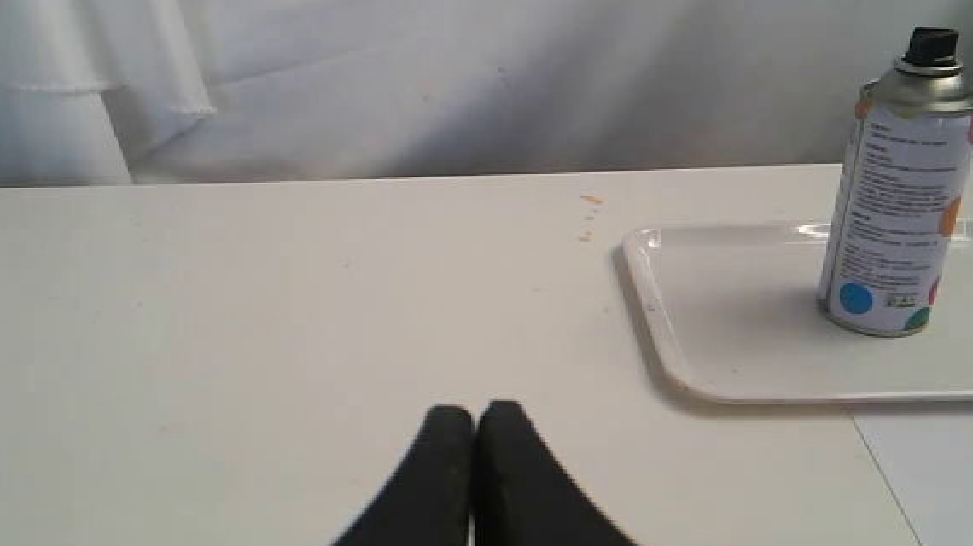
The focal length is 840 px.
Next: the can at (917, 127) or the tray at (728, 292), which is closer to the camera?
the can

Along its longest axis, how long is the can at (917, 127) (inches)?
6.5 in

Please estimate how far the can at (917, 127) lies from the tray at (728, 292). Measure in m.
0.148 m

